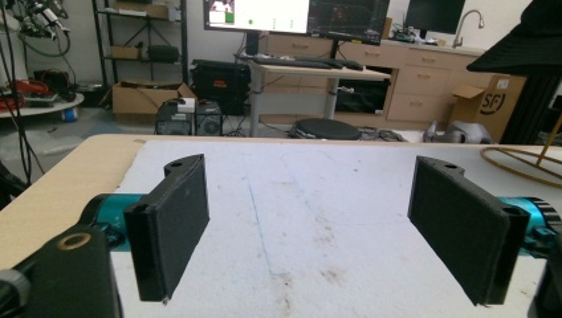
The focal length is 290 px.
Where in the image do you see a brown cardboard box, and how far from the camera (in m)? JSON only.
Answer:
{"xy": [497, 101], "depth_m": 2.651}

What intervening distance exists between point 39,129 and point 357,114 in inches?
103.59

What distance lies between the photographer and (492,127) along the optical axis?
2.746 m

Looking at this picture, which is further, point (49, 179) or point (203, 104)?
point (203, 104)

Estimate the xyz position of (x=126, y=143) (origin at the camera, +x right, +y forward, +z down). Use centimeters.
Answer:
(-23.1, 42.8, -2.3)

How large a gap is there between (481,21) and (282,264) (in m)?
3.899

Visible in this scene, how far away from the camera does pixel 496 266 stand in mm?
67

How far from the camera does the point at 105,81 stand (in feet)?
8.506

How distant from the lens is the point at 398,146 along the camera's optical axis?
0.487 m

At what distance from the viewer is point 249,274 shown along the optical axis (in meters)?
0.198

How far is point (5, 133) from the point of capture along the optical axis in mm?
1861

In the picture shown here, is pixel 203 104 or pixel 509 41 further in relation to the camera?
pixel 203 104

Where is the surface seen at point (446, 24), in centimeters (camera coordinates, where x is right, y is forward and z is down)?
(175.3, 303.8, -143.3)

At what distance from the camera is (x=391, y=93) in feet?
9.277

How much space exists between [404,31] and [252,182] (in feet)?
10.193

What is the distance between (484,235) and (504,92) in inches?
129.81

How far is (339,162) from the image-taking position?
39.8 cm

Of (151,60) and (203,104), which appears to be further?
(151,60)

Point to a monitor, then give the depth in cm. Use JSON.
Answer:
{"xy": [257, 15], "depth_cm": 159.3}
